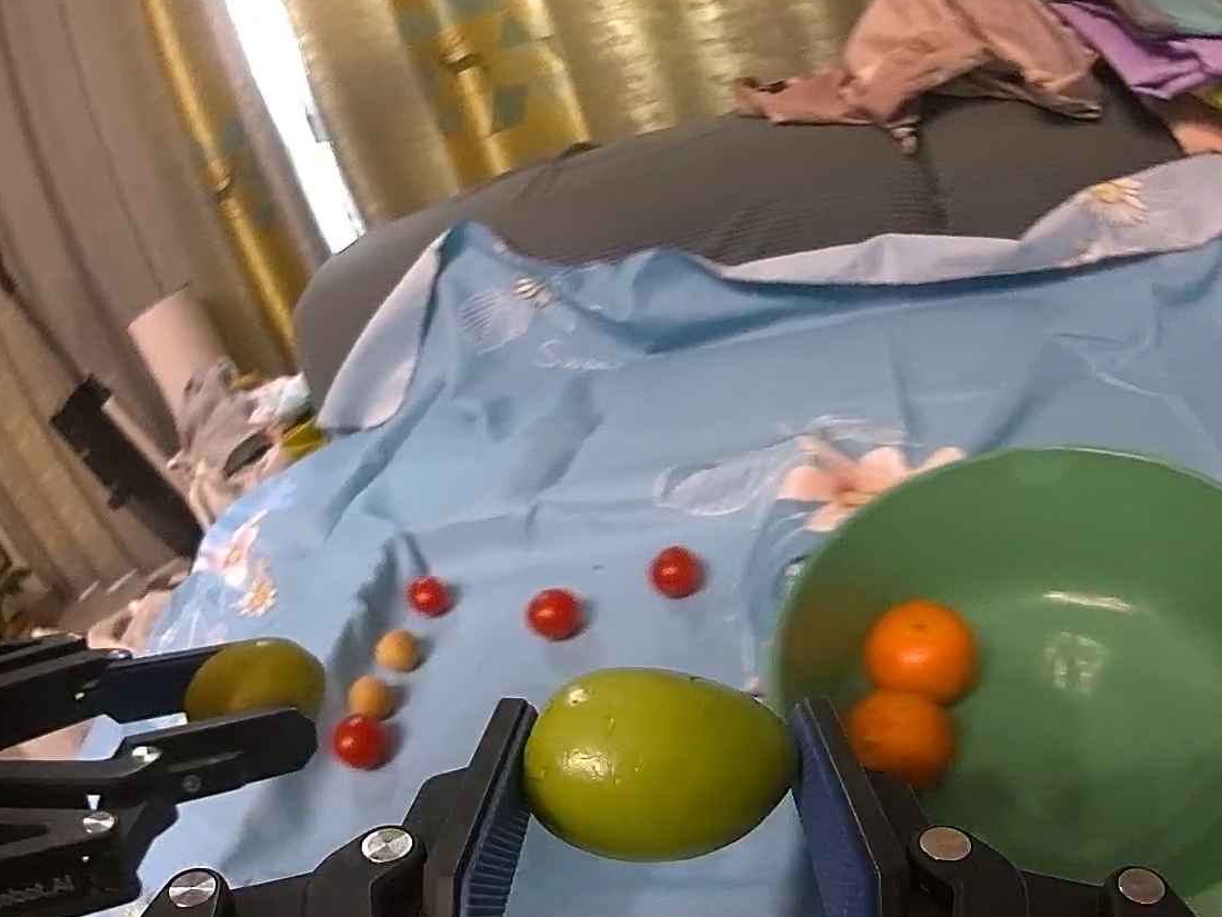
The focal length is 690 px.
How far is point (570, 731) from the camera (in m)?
0.101
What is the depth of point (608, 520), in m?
0.426
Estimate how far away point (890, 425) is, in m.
0.423
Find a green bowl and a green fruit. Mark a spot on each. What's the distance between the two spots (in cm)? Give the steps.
Green bowl: pixel (1154, 710), depth: about 21.9 cm
Green fruit: pixel (635, 760), depth: about 9.6 cm
Difference across the image: about 20.5 cm
Depth difference = 21.9 - 9.6 = 12.3 cm
Distance = sqrt(difference across the image^2 + depth difference^2) = sqrt(20.5^2 + 12.3^2) = 23.9 cm
